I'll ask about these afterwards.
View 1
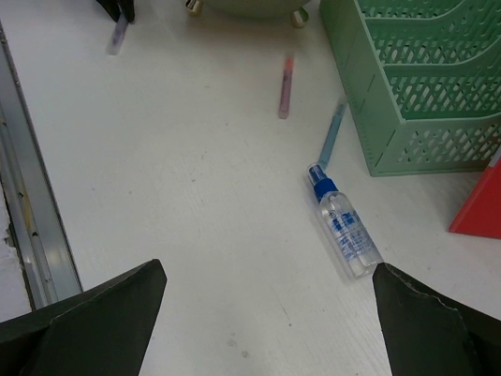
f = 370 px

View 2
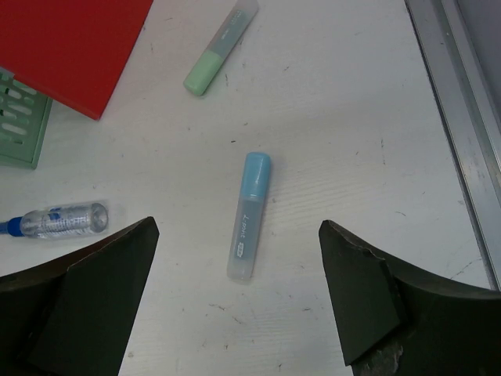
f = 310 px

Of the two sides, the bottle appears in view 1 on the right.
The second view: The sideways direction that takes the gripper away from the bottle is right.
